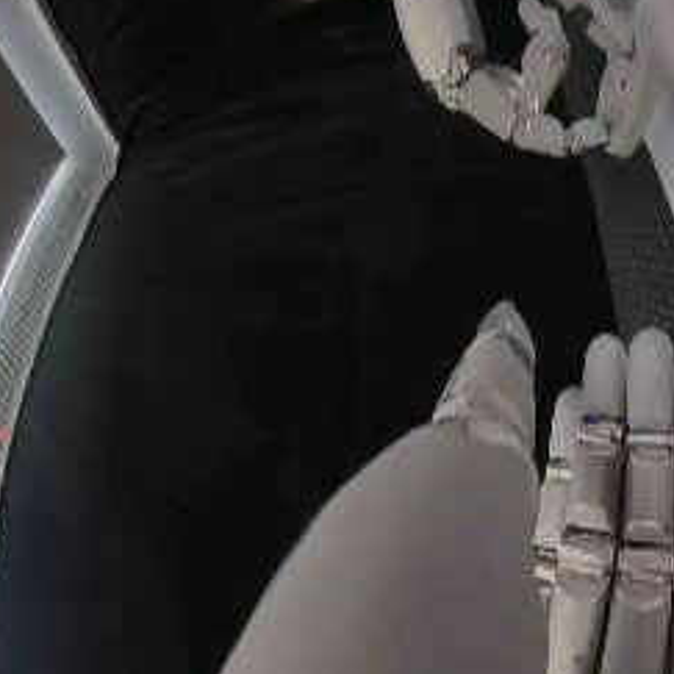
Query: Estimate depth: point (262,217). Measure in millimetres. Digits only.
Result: 1123
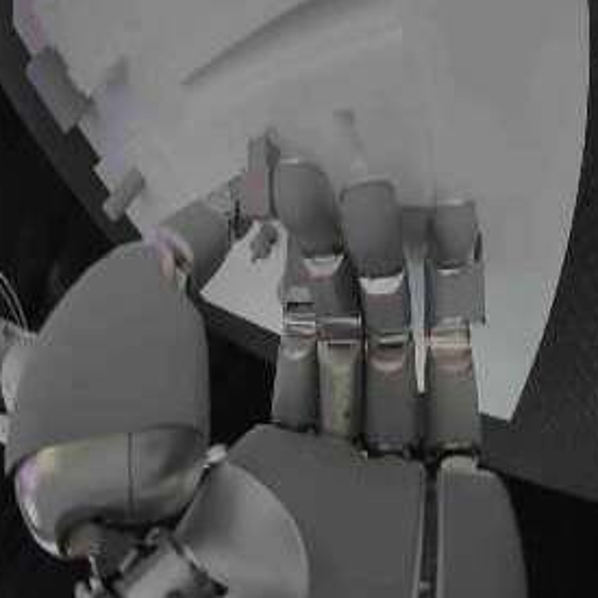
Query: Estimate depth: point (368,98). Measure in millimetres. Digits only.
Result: 88
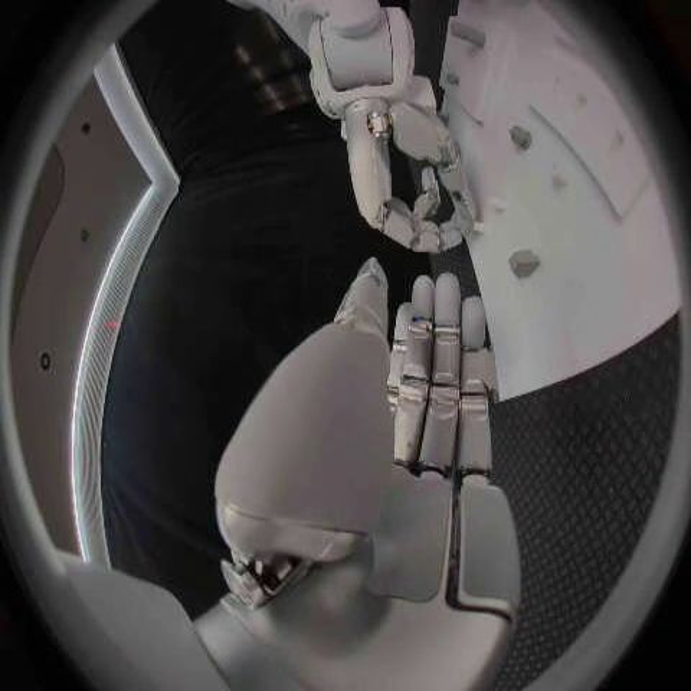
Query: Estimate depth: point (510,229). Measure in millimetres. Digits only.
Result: 129
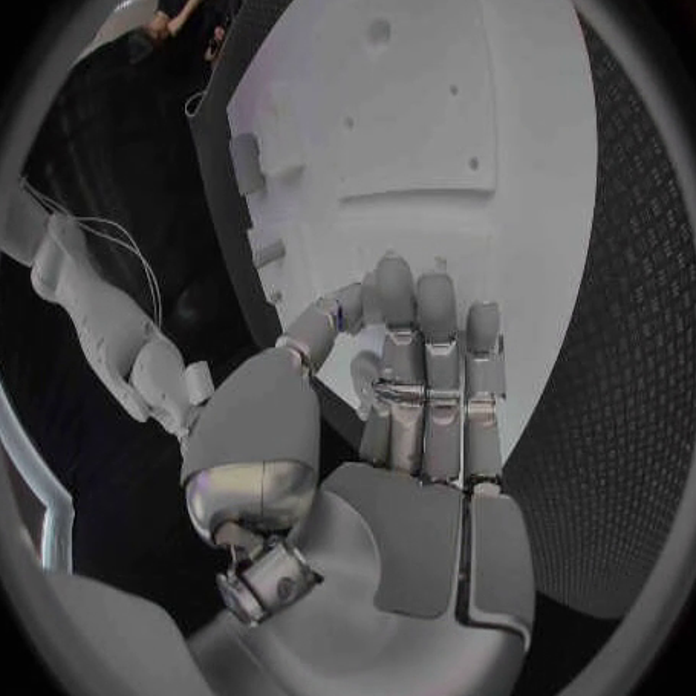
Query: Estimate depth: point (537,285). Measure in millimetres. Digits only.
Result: 84
